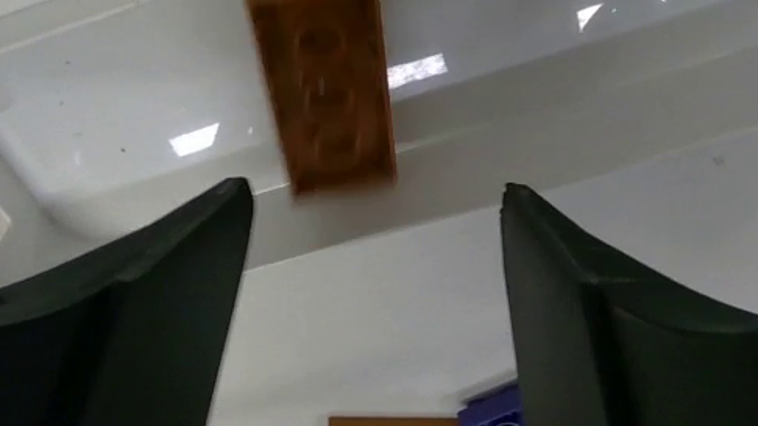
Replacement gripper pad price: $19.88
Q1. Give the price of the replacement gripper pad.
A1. The replacement gripper pad costs $19.88.

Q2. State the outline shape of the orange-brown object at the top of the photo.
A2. Roughly rectangular

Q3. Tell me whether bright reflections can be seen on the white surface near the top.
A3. Yes, there are a few bright reflections on the white surface.

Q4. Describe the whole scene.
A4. Two dark gripper fingers reach in from the lower left and lower right over a white surface with a glossy, recessed area. An orange-brown block with round markings is near the top. Parts of a blue-purple object and another orange-brown object show at the bottom edge.

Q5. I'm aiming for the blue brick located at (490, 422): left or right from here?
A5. right

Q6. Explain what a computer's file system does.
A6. A file system organizes how data is stored, named and found on a storage device.

